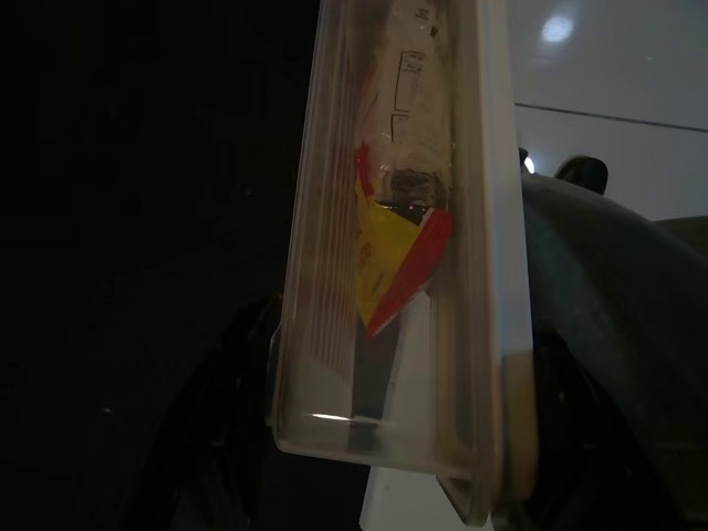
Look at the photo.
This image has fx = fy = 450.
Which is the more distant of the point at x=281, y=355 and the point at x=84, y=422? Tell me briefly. Farther: the point at x=84, y=422
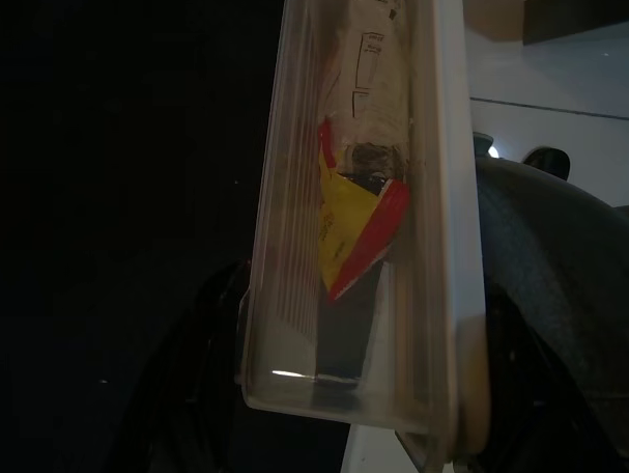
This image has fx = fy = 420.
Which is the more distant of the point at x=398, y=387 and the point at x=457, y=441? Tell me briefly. Farther: the point at x=398, y=387
